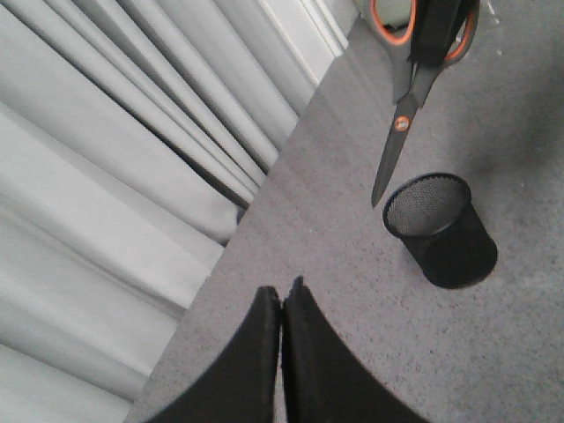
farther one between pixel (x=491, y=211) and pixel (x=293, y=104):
pixel (x=293, y=104)
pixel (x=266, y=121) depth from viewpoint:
94.8 centimeters
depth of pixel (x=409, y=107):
33.0 centimeters
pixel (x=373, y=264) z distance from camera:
55.5 centimeters
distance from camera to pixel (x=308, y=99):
104.5 centimeters
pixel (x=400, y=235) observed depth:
43.6 centimeters
